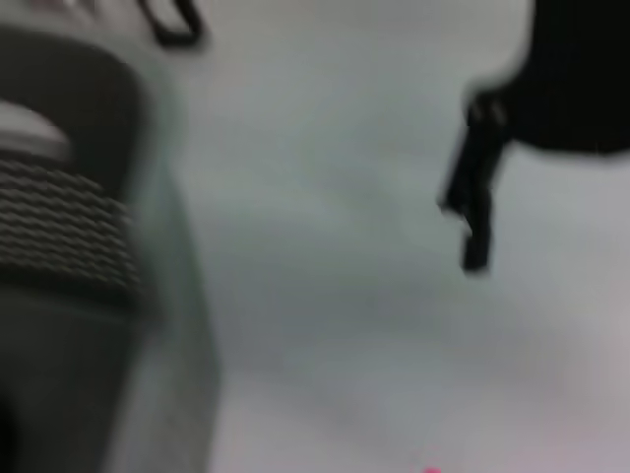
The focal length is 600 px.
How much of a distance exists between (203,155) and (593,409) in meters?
0.282

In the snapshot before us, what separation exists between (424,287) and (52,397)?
21.7cm

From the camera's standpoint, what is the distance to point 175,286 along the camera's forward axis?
233 millimetres

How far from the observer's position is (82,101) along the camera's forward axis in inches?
8.46

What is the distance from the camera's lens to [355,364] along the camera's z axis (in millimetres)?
337

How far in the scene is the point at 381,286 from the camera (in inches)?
14.23

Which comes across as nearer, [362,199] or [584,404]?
[584,404]

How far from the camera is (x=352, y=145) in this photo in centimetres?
41.6

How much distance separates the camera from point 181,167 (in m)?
0.404

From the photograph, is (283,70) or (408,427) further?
(283,70)

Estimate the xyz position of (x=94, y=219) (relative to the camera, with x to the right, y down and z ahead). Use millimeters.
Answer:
(-99, -10, 281)

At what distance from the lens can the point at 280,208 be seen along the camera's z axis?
388mm

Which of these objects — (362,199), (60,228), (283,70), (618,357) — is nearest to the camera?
(60,228)

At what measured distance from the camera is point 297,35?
0.468 m

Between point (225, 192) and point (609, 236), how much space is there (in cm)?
24.6

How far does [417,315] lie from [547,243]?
3.90 inches

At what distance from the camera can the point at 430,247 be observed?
0.375m

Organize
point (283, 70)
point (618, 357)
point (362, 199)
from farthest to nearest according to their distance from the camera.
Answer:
point (283, 70), point (362, 199), point (618, 357)

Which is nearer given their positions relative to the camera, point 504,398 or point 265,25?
point 504,398

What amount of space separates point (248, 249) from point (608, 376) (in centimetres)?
21.8

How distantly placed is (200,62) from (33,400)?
0.263 m

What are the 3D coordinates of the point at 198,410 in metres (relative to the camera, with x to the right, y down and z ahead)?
(-0.053, 0.081, 0.288)

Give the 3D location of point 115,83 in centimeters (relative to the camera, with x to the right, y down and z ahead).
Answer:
(-6.1, -5.0, 19.3)
